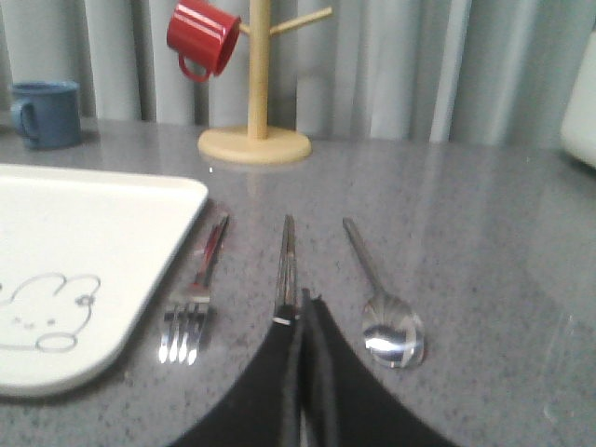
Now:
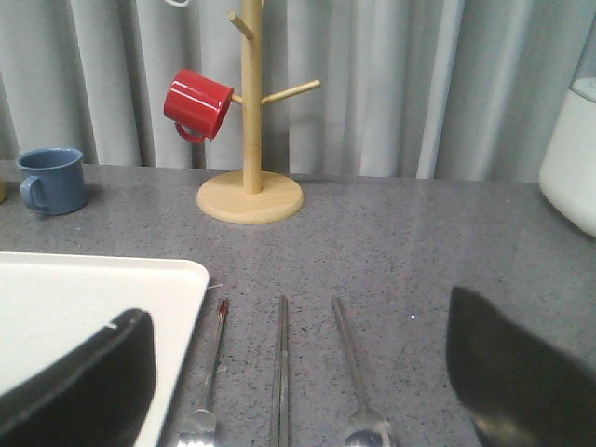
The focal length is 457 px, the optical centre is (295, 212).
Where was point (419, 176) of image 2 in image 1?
[432, 139]
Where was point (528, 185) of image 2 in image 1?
[548, 150]
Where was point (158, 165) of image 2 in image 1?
[159, 121]
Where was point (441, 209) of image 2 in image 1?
[458, 162]
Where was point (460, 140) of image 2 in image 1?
[475, 101]
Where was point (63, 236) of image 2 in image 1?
[52, 163]
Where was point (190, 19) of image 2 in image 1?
out of view
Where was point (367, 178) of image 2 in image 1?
[377, 139]
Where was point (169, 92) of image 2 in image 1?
[173, 19]
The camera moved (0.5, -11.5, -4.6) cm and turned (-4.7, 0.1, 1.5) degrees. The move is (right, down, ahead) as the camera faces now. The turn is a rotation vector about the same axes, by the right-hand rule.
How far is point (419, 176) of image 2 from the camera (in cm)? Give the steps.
Match in image 1: (432, 139)
Lens distortion: small
Without the rotation = (432, 139) rotated by (4.7, -0.1, -1.5) degrees = (431, 96)
Shift in y = 96 - 176 = -80 px
Pixels from centre = 96 - 212 = -116 px
Depth = (focal length · move down - pixels from centre · move ahead) / shift = (457 · (-11.5) - (-116) · (-4.6)) / (-80) = (-5255.5 - 533.6) / (-80) = -5789.1 / (-80) = 72.4 cm
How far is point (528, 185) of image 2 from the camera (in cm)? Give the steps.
Match in image 1: (548, 150)
Lens distortion: small
Without the rotation = (548, 150) rotated by (4.7, -0.1, -1.5) degrees = (549, 105)
Shift in y = 105 - 185 = -80 px
Pixels from centre = 105 - 212 = -107 px
Depth = (focal length · move down - pixels from centre · move ahead) / shift = (457 · (-11.5) - (-107) · (-4.6)) / (-80) = (-5255.5 - 492.2) / (-80) = -5747.7 / (-80) = 71.8 cm
